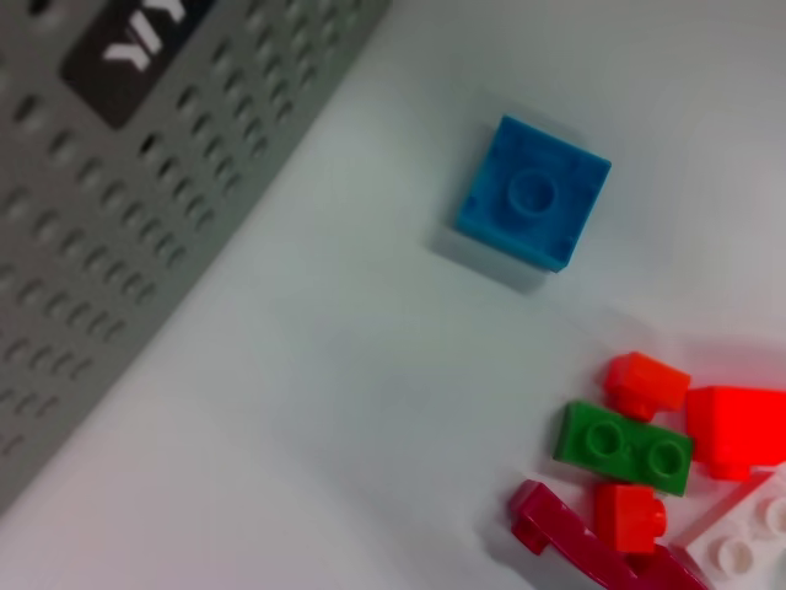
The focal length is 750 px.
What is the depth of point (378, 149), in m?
0.21
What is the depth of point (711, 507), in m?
0.20
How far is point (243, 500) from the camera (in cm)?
19.2
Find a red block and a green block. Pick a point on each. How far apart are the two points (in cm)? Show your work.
Red block: pixel (642, 386), depth ~ 18.8 cm
Green block: pixel (618, 448), depth ~ 18.7 cm
Difference across the image ~ 1.6 cm
Depth difference = 18.8 - 18.7 = 0.1 cm
Total distance = sqrt(difference across the image**2 + depth difference**2) = sqrt(1.6**2 + 0.1**2) = 1.6 cm
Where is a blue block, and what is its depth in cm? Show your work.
Location: (536, 187)
Opposite edges: (507, 253), (557, 139)
Apparent span = sqrt((557 - 507)**2 + (253 - 139)**2) = 124 px
Physical span ~ 3.3 cm
Distance from the camera = focal length * physical span / apparent span = 750 * 3.3 / 124 = 20.0 cm
